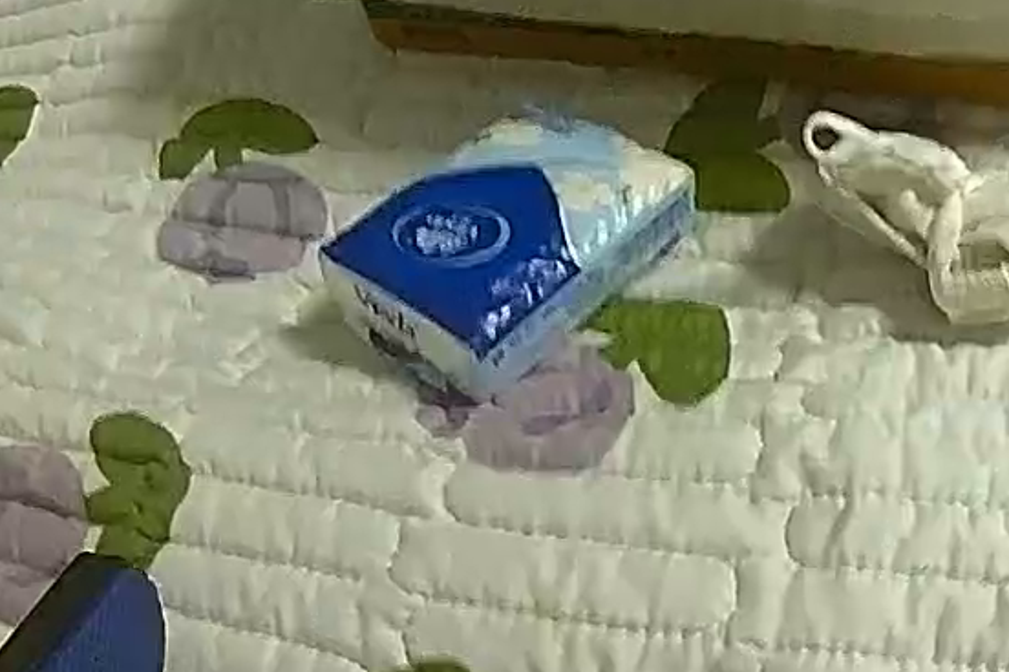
<question>Sorting the blue tissue pack and the white bundled sock at pixel column 934, row 214 by pixel x in descending order, which comes first, the white bundled sock at pixel column 934, row 214 or the blue tissue pack?</question>
<answer>the white bundled sock</answer>
<question>If this photo were printed on thin paper and viewed through the back against a light, would the white bundled sock at pixel column 934, row 214 appear to the left or right of the blue tissue pack?</question>
<answer>left</answer>
